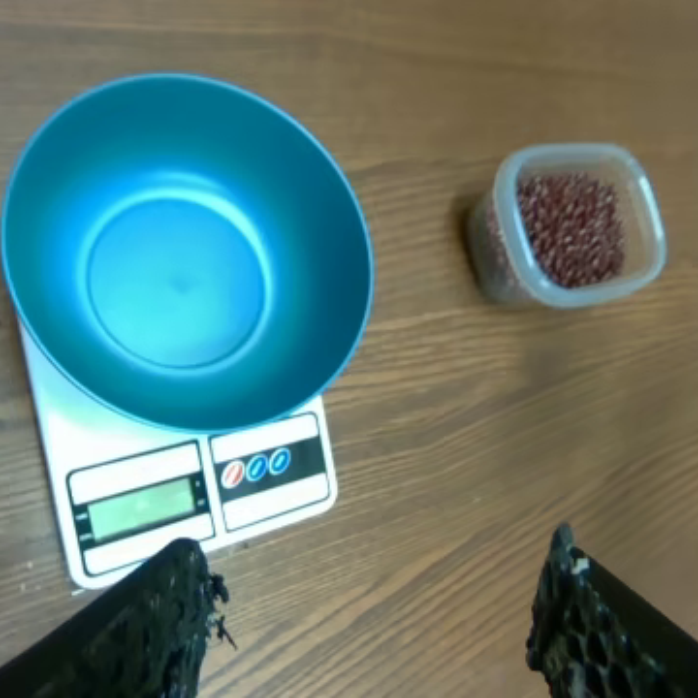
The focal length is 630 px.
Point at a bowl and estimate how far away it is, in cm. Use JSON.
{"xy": [185, 233], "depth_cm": 34.0}
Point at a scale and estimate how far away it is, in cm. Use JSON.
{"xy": [156, 485], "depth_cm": 33.2}
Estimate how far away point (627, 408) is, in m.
0.558
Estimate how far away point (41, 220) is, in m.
0.275
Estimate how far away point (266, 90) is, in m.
0.429
